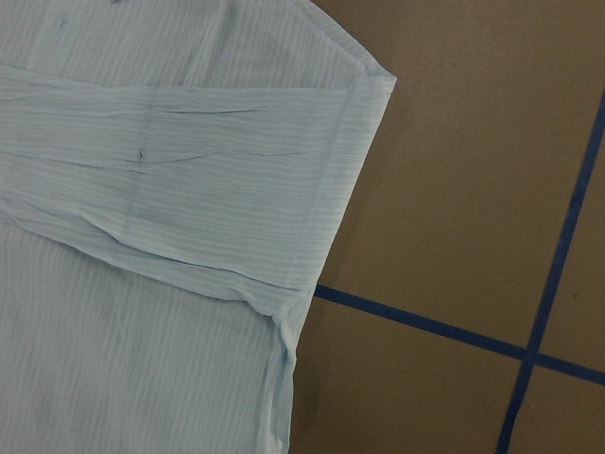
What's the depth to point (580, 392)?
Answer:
34.9 cm
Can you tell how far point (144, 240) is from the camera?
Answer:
33.6 cm
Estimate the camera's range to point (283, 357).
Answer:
33.0 cm
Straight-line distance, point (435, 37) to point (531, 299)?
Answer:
22.5 cm
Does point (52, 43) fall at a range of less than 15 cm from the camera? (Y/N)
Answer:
N
